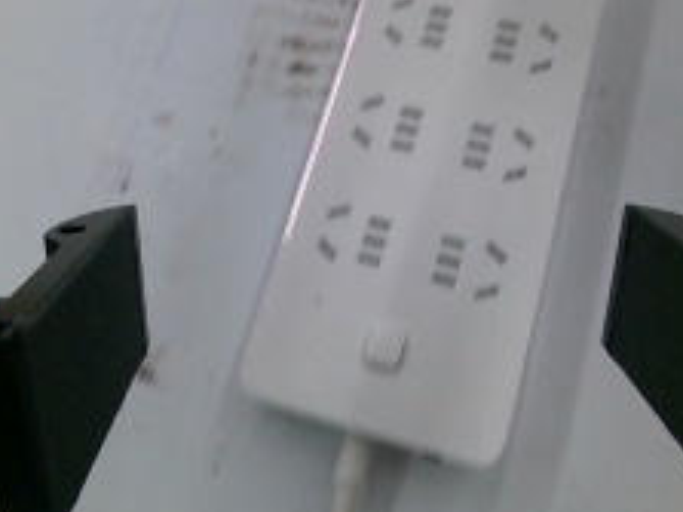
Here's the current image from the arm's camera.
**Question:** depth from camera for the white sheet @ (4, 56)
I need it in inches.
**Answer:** 11.2 in

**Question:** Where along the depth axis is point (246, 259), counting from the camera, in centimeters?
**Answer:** 25.5 cm

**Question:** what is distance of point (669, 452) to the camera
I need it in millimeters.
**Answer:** 229 mm

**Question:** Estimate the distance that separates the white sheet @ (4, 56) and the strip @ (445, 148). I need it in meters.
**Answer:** 0.199 m

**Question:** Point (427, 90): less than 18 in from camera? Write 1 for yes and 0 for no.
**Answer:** 1

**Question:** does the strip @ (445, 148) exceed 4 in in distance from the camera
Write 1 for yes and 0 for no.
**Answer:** 1

